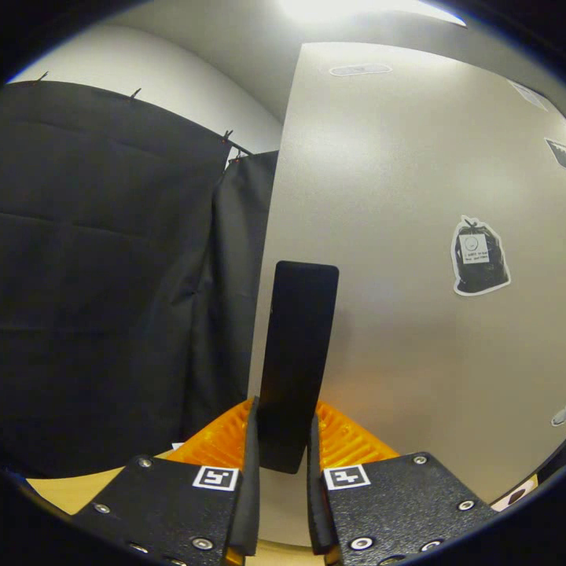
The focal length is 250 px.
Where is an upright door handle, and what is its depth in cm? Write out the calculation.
Position in the image: (295, 362)
Endpoints: (263, 363), (324, 371)
Span in pixels = √((324 - 263)² + (371 - 363)²) = 62 px
Physical span ≈ 2.9 cm
Distance = focal length × physical span / span in pixels = 250 × 2.9 / 62 = 11.7 cm
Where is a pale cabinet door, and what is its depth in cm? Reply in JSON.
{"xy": [445, 259], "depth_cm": 12.7}
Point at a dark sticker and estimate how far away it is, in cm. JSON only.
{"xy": [479, 256], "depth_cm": 11.8}
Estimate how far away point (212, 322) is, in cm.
90.1
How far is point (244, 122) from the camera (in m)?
1.371
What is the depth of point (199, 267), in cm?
94.8
